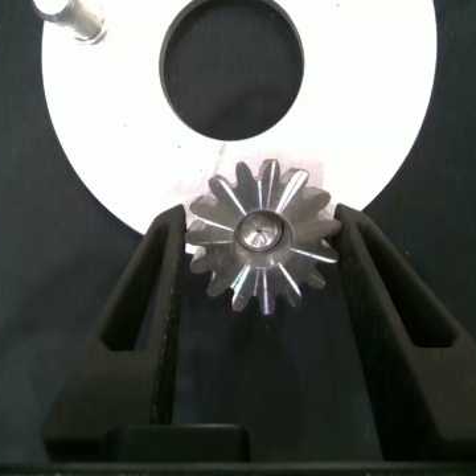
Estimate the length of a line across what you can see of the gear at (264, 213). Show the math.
Real span ~ 3.8 cm
Endpoints: (258, 298), (269, 160)
Span in pixels = sqrt((269 - 258)**2 + (298 - 160)**2) = 138 px
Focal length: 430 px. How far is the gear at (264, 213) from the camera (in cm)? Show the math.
Depth = focal length * real span / span in pixels = 430 * 3.8 / 138 = 11.8 cm
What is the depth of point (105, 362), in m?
0.073
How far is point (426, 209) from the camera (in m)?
0.160
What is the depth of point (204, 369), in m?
0.183
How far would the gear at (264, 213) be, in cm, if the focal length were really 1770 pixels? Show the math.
Depth = focal length * real span / span in pixels = 1770 * 3.8 / 138 = 48.7 cm
